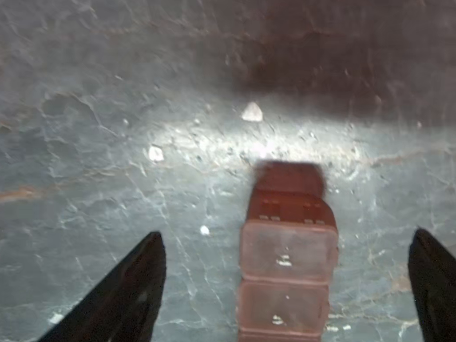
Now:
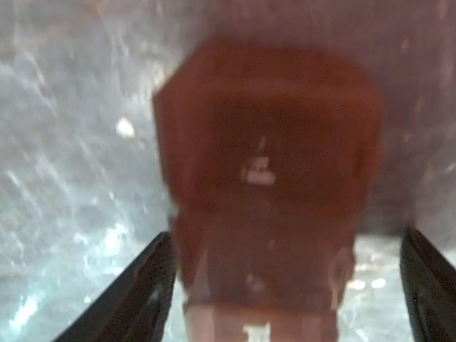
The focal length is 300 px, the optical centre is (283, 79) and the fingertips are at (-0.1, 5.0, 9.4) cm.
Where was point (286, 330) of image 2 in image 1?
out of view
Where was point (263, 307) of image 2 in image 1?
[281, 334]
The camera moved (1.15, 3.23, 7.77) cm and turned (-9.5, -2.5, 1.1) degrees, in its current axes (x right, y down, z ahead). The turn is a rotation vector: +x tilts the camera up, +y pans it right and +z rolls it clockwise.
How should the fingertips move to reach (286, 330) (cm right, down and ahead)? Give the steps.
In image 1: out of view, so can't triangulate
Estimated depth ≈ 7.5 cm
Right of the camera ≈ 0.1 cm
Down from the camera ≈ 5.9 cm
From the fingertips = (right, down, depth) - fingertips = (0.1, 5.9, 7.5) - (-0.1, 5.0, 9.4) = (0.2, 0.9, -1.9) cm
Would closing now pinch that exact spot? yes
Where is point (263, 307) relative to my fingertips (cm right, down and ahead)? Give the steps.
In image 1: (281, 334)
Lens distortion: small, but non-square pixels can throw off triangulation
Estimated depth ≈ 7.2 cm
Right of the camera ≈ -0.5 cm
Down from the camera ≈ 5.1 cm
From the fingertips = (right, down, depth) - fingertips = (-0.5, 5.1, 7.2) - (-0.1, 5.0, 9.4) = (-0.4, 0.1, -2.2) cm
Would closing now pinch that exact spot? yes
